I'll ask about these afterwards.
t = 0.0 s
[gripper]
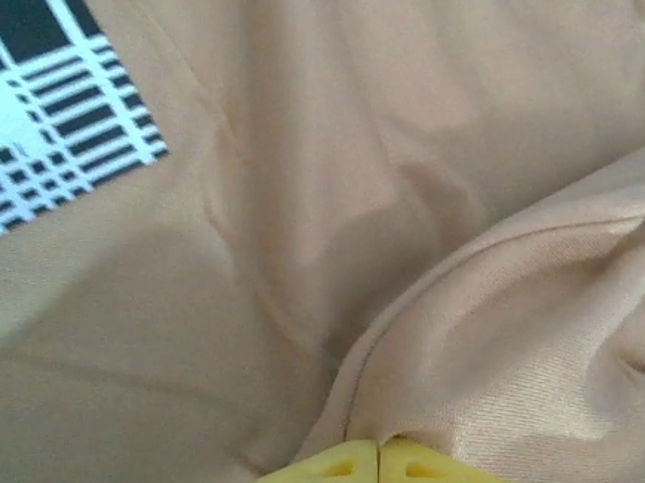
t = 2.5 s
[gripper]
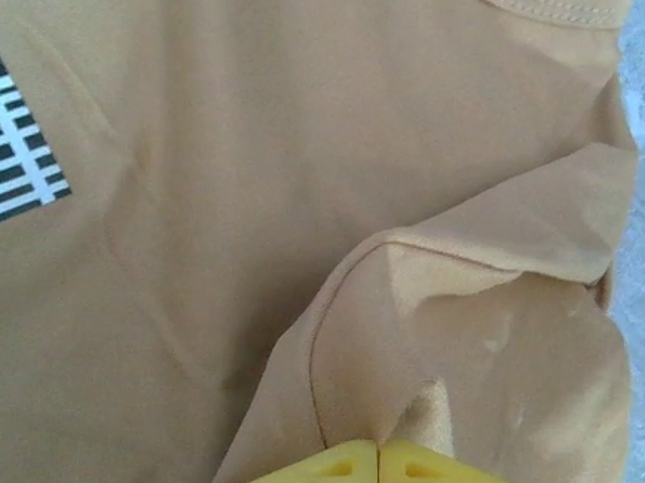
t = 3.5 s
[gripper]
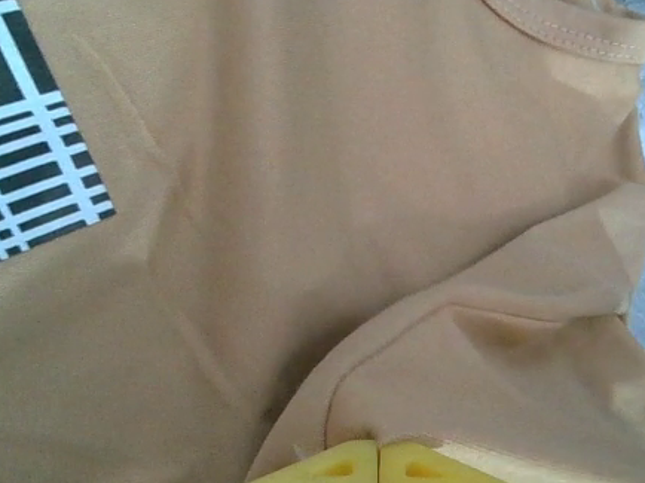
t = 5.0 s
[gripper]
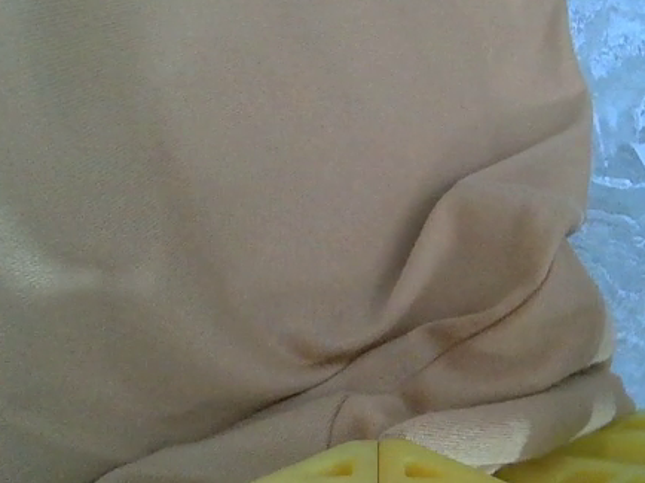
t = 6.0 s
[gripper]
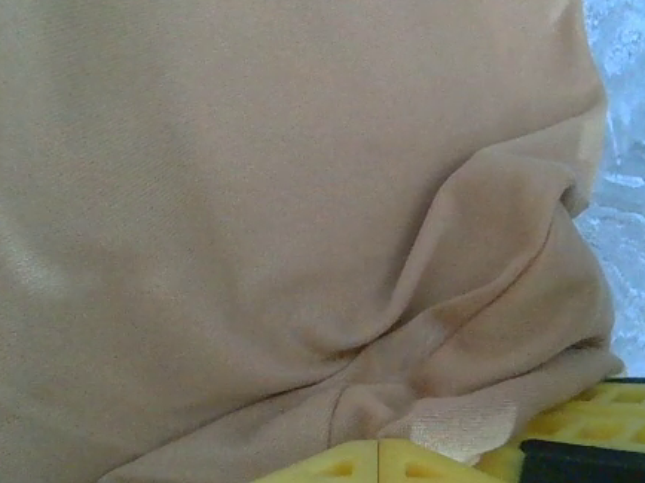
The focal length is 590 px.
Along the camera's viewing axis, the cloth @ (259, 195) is 115 millimeters out.
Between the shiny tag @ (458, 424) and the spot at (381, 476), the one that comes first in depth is the spot at (381, 476).
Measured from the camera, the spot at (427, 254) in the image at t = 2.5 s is 127 millimeters away.
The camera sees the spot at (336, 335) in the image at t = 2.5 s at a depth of 111 millimeters.
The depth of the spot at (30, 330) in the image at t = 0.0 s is 103 millimeters.
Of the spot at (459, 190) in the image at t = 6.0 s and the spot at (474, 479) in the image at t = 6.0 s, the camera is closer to the spot at (474, 479) in the image at t = 6.0 s.
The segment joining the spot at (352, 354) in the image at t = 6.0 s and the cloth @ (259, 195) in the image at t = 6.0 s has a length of 39 millimeters.
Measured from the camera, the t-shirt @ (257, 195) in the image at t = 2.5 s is 136 millimeters away.
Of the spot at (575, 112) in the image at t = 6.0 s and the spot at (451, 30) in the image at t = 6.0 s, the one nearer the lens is the spot at (451, 30) in the image at t = 6.0 s.
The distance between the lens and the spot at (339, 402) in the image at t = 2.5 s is 102 millimeters.
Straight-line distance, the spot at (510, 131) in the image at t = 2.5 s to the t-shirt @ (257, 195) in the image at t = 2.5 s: 85 millimeters.
